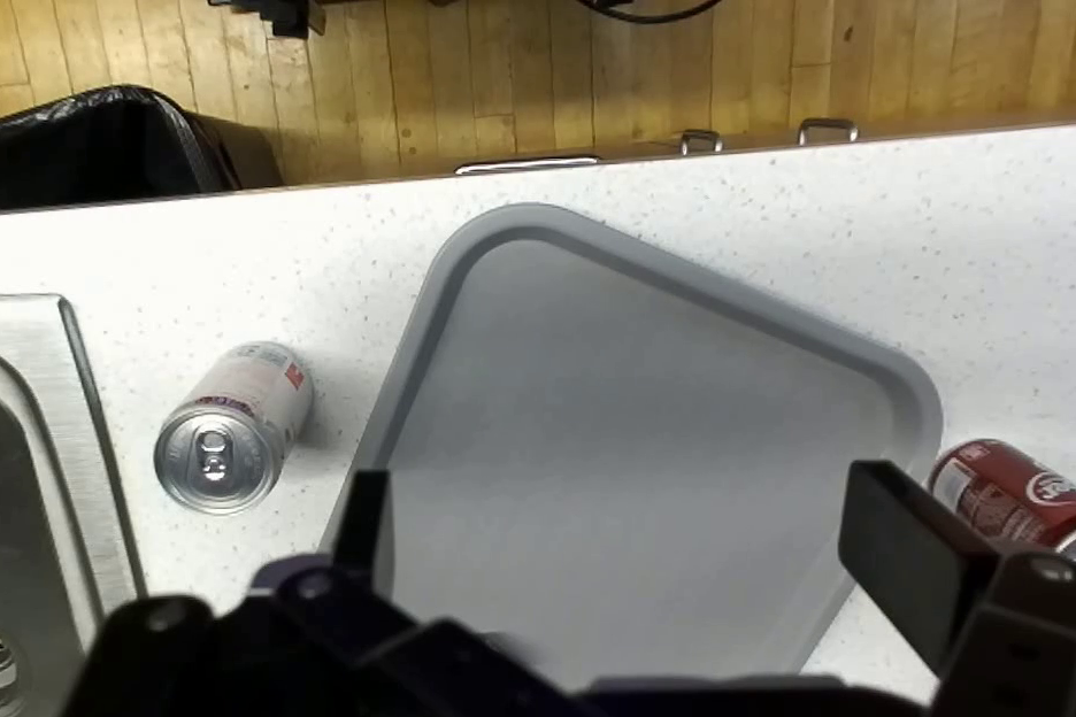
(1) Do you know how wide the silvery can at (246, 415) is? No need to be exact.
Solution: 5 cm
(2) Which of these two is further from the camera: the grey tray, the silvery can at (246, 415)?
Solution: the grey tray
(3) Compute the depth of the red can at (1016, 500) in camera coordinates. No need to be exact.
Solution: 43 cm
